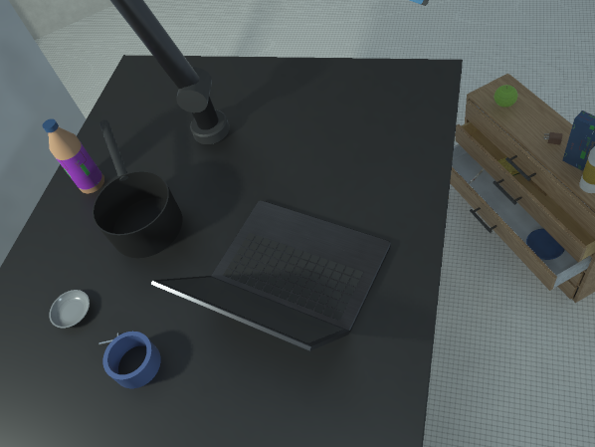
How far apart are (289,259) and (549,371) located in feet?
3.857

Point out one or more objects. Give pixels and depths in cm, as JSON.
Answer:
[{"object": "laptop", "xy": [290, 277], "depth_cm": 116.1}, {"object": "bowl", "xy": [69, 309], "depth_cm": 121.9}]

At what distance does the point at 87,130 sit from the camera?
153.6 cm

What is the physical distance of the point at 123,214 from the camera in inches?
52.80

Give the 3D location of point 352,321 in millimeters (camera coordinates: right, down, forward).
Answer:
(102, 180, 1084)

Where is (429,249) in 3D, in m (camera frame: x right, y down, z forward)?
(0.261, 0.051, 1.156)

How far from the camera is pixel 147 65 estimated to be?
1.653 m

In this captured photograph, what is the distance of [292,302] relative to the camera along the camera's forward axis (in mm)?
1128

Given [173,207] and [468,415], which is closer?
[173,207]

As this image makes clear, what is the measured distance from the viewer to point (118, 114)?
155.1 cm

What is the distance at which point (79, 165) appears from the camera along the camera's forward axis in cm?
133.0

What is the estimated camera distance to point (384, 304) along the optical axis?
1.106 meters

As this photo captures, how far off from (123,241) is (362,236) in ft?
1.619

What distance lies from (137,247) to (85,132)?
0.475m

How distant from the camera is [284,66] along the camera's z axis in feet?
5.075

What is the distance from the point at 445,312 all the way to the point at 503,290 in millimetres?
226

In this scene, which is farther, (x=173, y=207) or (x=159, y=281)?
(x=173, y=207)

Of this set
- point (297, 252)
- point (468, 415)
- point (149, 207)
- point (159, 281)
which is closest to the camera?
point (159, 281)
